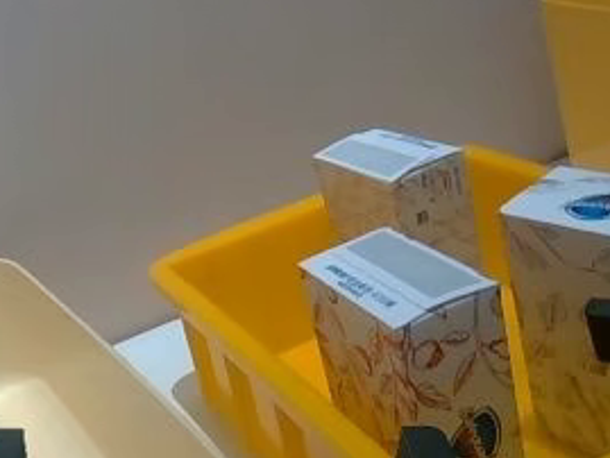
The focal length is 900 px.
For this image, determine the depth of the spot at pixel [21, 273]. 41.2 centimeters
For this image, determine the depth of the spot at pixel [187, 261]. 40.9 centimeters
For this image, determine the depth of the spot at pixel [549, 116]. 61.8 centimeters
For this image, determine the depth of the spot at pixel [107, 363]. 32.4 centimeters
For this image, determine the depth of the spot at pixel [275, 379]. 30.1 centimeters
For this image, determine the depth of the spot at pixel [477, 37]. 57.3 centimeters
